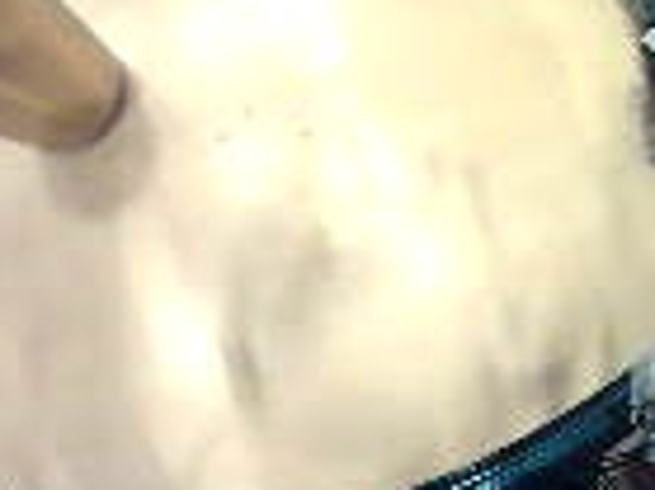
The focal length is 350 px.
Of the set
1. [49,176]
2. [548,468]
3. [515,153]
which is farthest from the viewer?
[548,468]

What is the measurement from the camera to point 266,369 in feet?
0.87

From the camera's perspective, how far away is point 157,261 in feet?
0.82

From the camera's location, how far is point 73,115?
0.18 metres

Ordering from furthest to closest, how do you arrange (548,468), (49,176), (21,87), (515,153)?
(548,468)
(515,153)
(49,176)
(21,87)

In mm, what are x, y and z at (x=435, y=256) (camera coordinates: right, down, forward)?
(86, 10, 276)

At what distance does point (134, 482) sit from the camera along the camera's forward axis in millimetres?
254

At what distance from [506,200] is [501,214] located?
0.043 feet

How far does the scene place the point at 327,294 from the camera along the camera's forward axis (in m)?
0.27

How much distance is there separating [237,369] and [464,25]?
349 mm

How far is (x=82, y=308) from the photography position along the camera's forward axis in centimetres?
24.4

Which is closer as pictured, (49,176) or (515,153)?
(49,176)

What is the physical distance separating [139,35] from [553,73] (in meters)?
0.38

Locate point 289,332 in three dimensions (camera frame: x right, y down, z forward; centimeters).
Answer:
(-2.8, 6.7, 26.5)

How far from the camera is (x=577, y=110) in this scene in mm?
289

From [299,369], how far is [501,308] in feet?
0.58

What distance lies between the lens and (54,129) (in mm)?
179

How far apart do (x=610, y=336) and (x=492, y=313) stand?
0.16m

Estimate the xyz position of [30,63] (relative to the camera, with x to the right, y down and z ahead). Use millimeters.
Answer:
(-140, -87, 121)

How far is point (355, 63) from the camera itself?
263mm

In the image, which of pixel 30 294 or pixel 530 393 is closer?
pixel 30 294

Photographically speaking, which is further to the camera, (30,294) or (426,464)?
(426,464)

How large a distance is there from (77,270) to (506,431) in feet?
1.32
